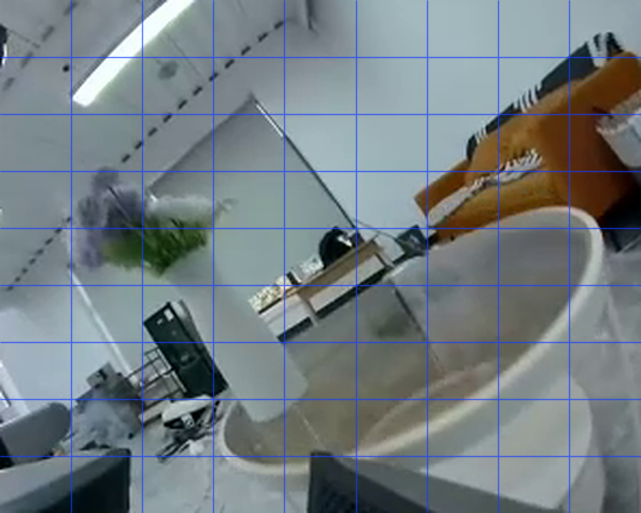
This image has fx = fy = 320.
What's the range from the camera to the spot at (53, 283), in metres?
3.45 m
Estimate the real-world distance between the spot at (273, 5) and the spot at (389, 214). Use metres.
2.39 m
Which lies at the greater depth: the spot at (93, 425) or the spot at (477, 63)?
The spot at (93, 425)
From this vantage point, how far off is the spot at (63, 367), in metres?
3.49 m
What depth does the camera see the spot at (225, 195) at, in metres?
3.58 m
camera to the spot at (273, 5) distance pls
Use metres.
2.91 m
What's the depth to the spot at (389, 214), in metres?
3.43 m
